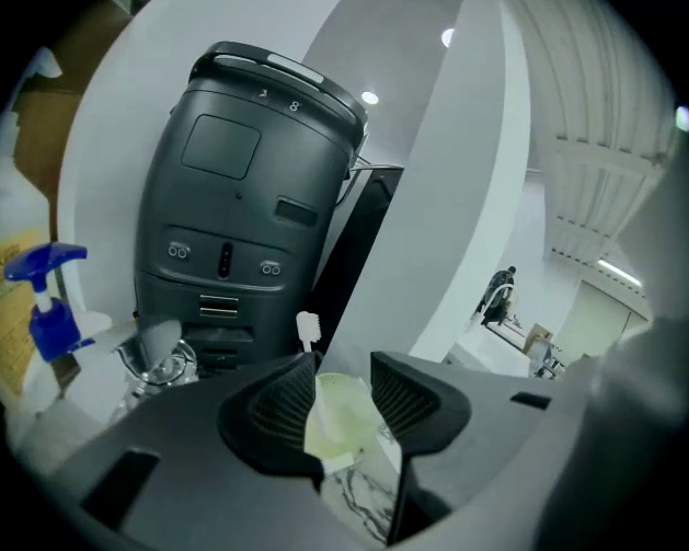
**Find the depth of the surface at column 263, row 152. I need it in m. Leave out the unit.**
0.299

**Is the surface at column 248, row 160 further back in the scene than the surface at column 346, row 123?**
nope

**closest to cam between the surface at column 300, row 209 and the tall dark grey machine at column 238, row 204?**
tall dark grey machine at column 238, row 204

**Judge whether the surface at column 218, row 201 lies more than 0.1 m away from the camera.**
yep

